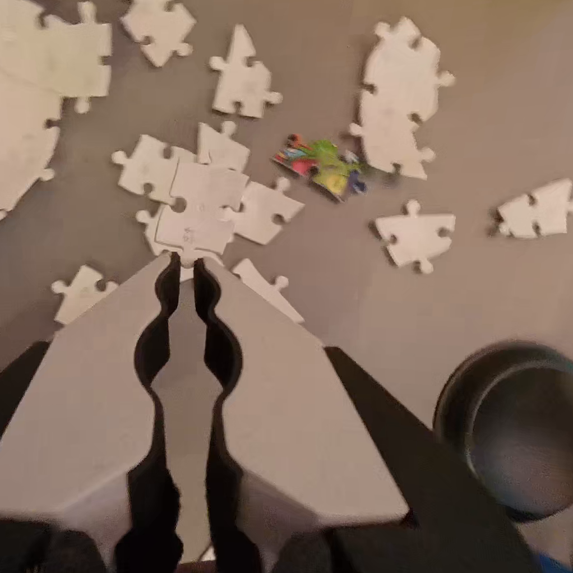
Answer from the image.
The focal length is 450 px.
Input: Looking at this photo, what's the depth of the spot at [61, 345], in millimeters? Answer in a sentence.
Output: From where the picture was taken, the spot at [61, 345] is about 86 millimeters away.
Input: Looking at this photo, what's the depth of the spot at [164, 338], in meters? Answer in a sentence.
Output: In this image, the depth of the spot at [164, 338] is roughly 0.100 meters.
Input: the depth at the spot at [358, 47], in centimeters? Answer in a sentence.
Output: The estimated depth of the spot at [358, 47] from the camera is 24.2 centimeters.
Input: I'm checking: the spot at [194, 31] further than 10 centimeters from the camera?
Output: Yes.
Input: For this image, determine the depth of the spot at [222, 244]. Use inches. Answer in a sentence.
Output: The range from the camera to the spot at [222, 244] is 8.4 inches.
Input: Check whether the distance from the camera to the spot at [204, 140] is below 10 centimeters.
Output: No.
